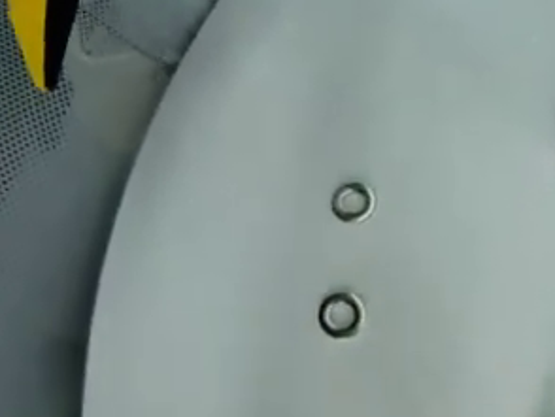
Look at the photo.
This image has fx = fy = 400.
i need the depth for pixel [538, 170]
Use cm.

15.8cm

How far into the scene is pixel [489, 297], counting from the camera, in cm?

14.2cm

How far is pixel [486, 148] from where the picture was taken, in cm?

16.9cm

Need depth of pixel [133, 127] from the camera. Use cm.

24.1cm

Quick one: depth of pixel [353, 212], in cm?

17.3cm

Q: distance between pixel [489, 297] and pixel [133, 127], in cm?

22.2cm

